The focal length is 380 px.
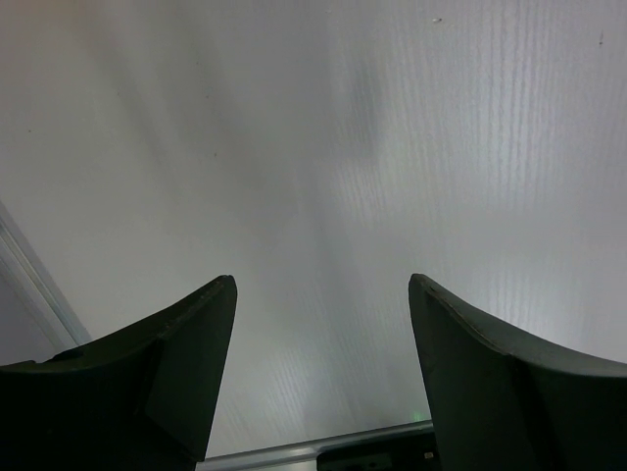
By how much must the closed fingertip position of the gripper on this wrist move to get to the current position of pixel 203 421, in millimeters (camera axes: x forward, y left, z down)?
(-37, 35, 35)

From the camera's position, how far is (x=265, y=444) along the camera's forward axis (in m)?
0.34

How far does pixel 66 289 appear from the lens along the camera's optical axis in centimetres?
25.6

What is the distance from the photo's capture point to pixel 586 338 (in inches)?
11.37

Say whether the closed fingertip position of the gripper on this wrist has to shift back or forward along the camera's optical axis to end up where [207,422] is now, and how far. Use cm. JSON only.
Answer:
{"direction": "back", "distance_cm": 3.3}

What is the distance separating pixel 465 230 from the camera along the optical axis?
243 mm

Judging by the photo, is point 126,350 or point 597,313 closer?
point 126,350

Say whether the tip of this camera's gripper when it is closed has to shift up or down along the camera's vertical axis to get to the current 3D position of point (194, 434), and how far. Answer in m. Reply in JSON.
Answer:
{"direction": "down", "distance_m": 0.036}

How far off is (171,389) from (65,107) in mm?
184

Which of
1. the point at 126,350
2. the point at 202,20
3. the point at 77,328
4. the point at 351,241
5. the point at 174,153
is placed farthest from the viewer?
the point at 77,328

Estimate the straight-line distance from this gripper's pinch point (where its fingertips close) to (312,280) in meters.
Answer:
0.11

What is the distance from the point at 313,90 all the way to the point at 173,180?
9.6 cm

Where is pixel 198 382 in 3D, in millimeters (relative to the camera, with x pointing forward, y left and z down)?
(108, 34, 41)

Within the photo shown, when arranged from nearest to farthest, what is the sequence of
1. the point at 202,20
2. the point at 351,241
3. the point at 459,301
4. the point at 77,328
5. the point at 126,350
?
the point at 126,350
the point at 459,301
the point at 202,20
the point at 351,241
the point at 77,328

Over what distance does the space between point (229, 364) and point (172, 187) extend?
0.470ft

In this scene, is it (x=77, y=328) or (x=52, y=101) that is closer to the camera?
(x=52, y=101)

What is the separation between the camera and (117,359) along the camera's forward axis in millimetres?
70

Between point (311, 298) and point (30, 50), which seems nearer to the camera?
point (30, 50)

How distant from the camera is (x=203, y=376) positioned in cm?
11.2

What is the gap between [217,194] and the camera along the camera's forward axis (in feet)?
0.75

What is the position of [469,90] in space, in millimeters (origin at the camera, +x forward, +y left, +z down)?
(204, -81, -78)

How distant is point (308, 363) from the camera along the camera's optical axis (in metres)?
0.29

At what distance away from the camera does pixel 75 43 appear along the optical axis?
0.19 m

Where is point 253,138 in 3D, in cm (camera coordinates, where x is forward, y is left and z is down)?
(21.3, 3.6, -5.4)

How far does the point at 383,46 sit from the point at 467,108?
5.7 cm

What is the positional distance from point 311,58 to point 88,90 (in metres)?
0.12
